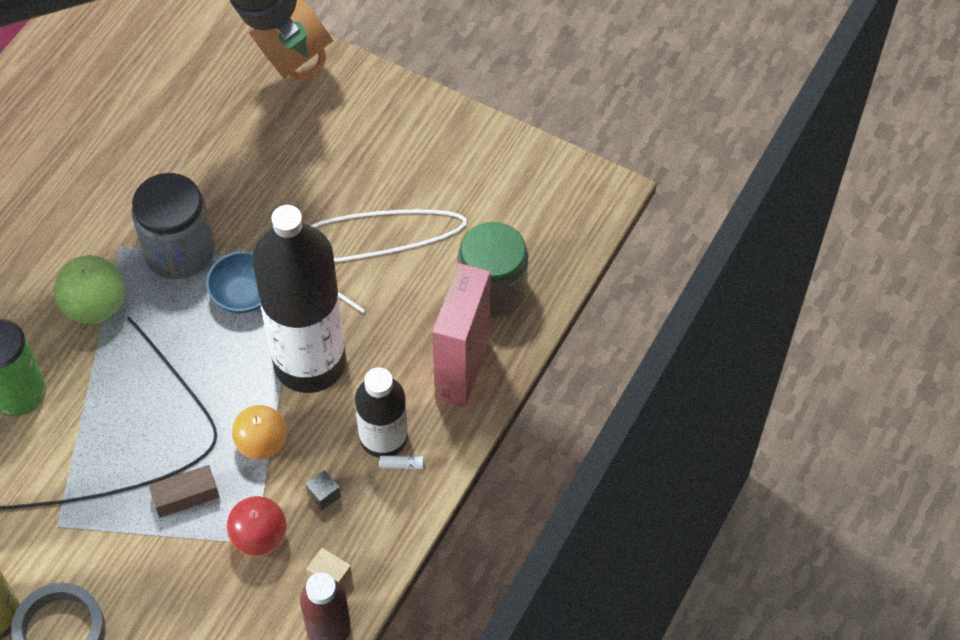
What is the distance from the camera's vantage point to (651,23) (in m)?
3.264

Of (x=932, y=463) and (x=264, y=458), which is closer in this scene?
(x=264, y=458)

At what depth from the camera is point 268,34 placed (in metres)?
2.248

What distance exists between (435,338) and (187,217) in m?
0.348

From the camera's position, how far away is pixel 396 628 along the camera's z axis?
8.810 ft

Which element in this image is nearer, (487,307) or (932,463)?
(487,307)

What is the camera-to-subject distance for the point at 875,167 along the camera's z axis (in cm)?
310.8

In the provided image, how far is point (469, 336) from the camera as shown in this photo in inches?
78.95

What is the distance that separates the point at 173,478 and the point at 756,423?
34.44 inches

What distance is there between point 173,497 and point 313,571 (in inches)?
7.25

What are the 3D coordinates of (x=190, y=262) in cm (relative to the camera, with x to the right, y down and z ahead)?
(-35.0, -7.0, 218.1)

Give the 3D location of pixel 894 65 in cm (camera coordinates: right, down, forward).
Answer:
(74.0, -45.4, 321.9)

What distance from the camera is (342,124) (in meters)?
2.331

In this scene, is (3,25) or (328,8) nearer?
(3,25)

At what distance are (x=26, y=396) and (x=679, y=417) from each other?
2.642 ft

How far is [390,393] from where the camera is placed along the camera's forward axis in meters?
1.998

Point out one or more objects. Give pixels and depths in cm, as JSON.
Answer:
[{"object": "jar", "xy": [172, 226], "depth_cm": 211.4}, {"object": "bowl", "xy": [234, 283], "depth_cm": 220.4}]

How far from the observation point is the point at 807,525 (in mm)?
2772
